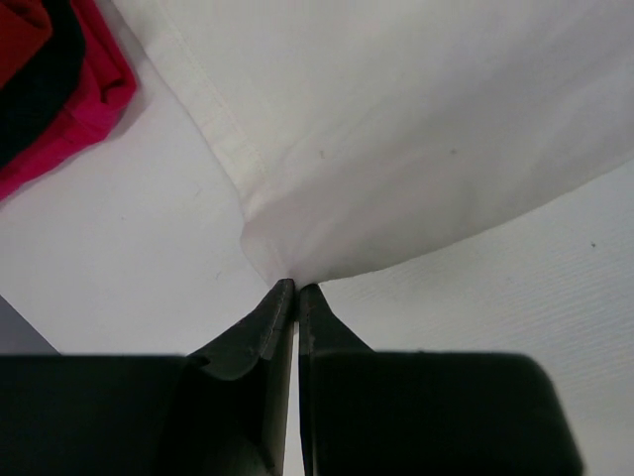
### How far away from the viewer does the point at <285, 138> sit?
approximately 191 mm

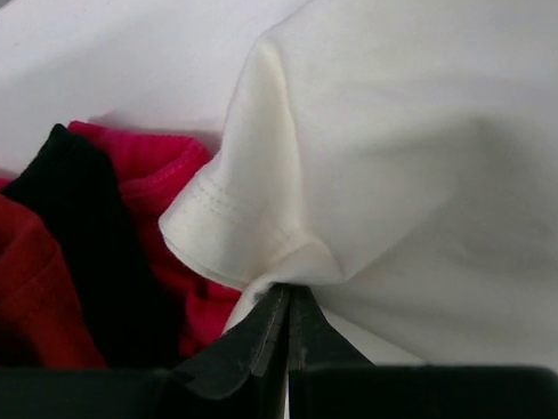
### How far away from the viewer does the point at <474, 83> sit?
approximately 106 mm

